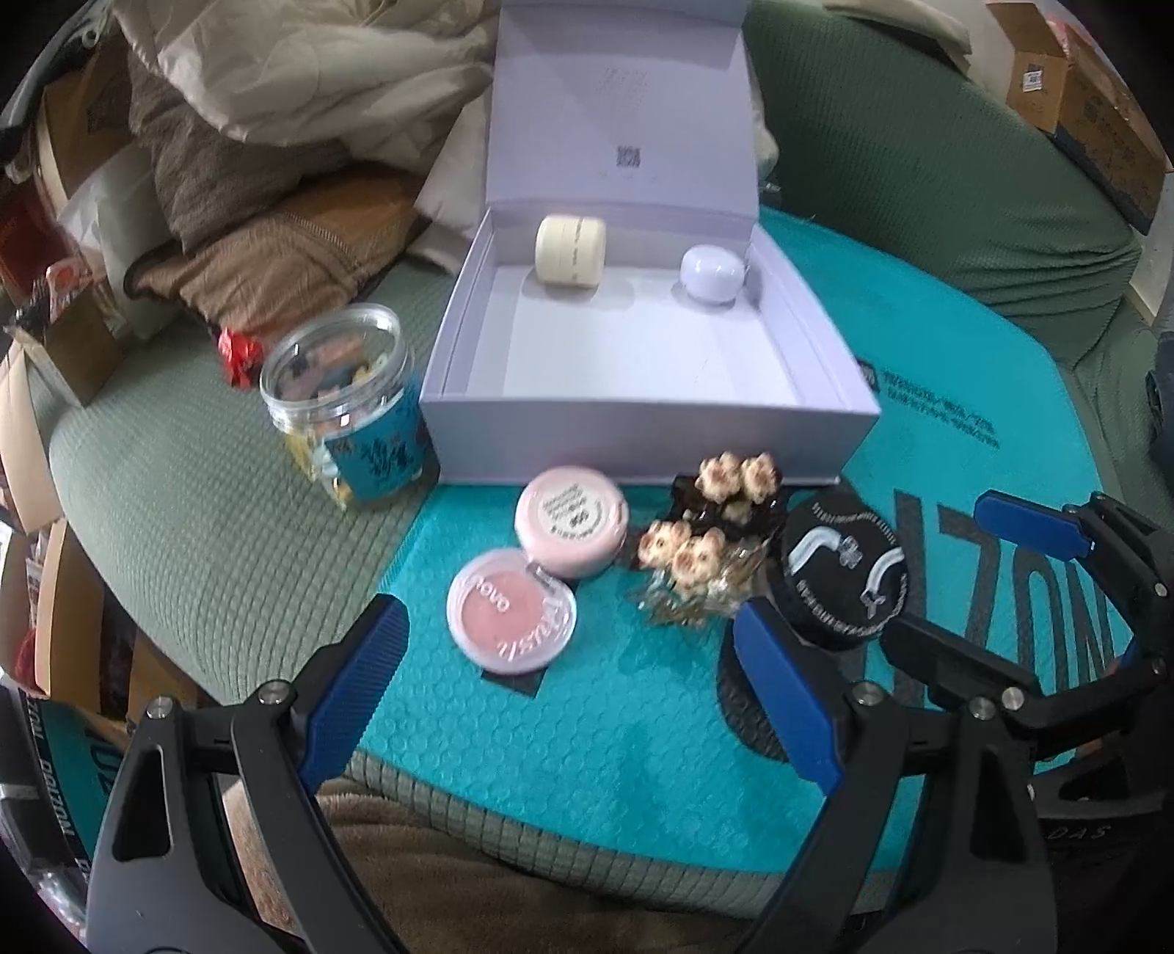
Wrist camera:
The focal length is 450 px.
Which way should the black round case at pixel (843,577) slide to get farther from the centre of the photo, right or left?
a. left
b. right
b

With equal real widths, which would appear narrower in the image: the cream jar or the pink blush compact?
a. the pink blush compact
b. the cream jar
b

